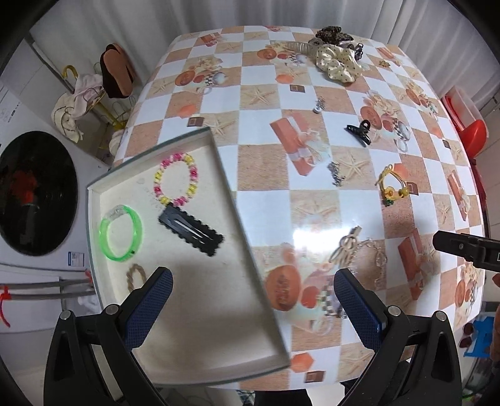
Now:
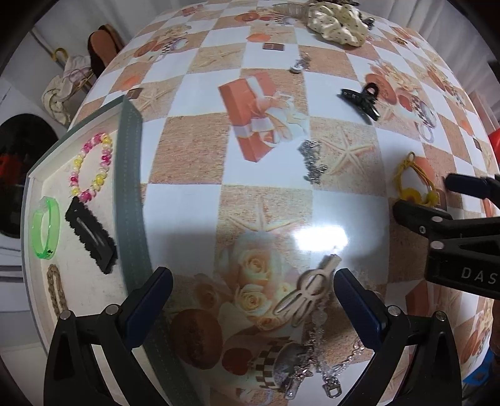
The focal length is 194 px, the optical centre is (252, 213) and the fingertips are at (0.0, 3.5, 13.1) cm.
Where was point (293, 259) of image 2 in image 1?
[334, 228]
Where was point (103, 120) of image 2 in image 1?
[185, 142]
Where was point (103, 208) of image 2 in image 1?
[199, 210]
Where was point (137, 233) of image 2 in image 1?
[239, 223]
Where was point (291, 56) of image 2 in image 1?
[311, 98]
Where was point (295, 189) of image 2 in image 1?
[329, 190]
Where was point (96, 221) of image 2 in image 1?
[194, 220]
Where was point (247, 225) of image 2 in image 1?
[307, 211]
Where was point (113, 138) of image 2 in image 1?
[197, 158]
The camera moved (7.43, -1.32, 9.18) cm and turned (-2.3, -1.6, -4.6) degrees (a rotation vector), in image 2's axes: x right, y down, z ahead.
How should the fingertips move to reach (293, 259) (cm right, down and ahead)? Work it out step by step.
Match in image 1: (334, 228)
Lens distortion: too large to triangulate
Depth ≈ 12.1 cm
Right of the camera = (x − centre x) × depth / focal length = (293 − 252) × 12.1 / 194 = 2.6 cm
Down from the camera = (y − centre y) × depth / focal length = (259 − 213) × 12.1 / 194 = 2.9 cm
Offset = (right, down, depth) − fingertips = (2.6, 2.9, 12.1) − (0.0, 3.5, 13.1) = (2.6, -0.6, -1.0) cm
Between the fingers? maybe
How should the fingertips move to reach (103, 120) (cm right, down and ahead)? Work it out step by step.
Match in image 1: (185, 142)
Lens distortion: too large to triangulate
Depth ≈ 13.1 cm
Right of the camera ≈ -14.6 cm
Down from the camera ≈ -9.1 cm
Offset = (right, down, depth) − fingertips = (-14.6, -9.1, 13.1) − (0.0, 3.5, 13.1) = (-14.6, -12.6, 0.0) cm
Between the fingers? no
